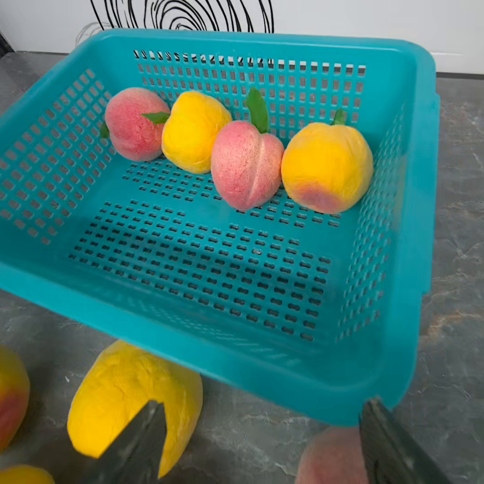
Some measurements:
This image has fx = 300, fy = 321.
Relative to the gripper, how far over to the left or right is the pink peach? (in cm) Use a full sentence.
Relative to the jaws, the side-to-side position of the pink peach is 2.7 cm to the right.
Does the teal basket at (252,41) appear on the left or right relative to the tool tip? Use a full sentence.
The teal basket is positioned to the gripper's left.
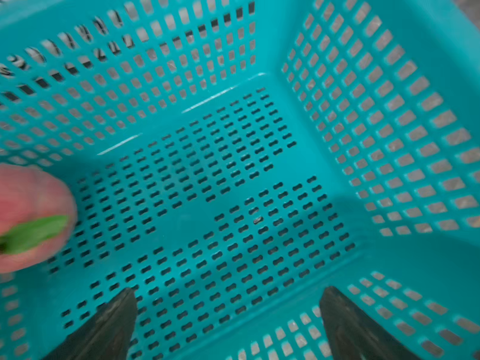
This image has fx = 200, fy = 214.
Relative to the gripper, how far over to the left or right is the pink round toy peach? (in cm) Use a full sentence.
Relative to the jaws, the side-to-side position of the pink round toy peach is 14.9 cm to the left.
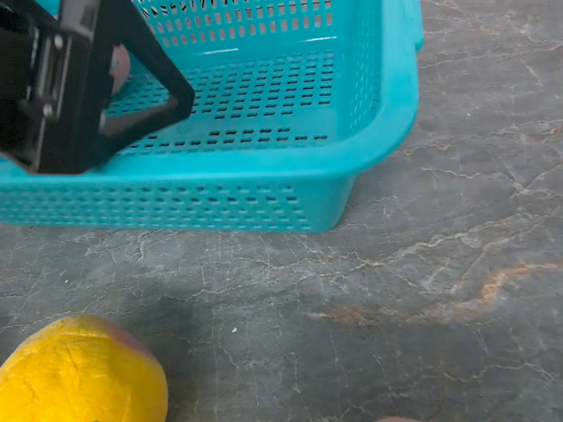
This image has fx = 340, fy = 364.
Relative to the gripper, how far over to the left or right is the basket at (275,200)? (in cm) Use a full sentence.
Relative to the jaws, the side-to-side position of the basket at (275,200) is 0.7 cm to the left.
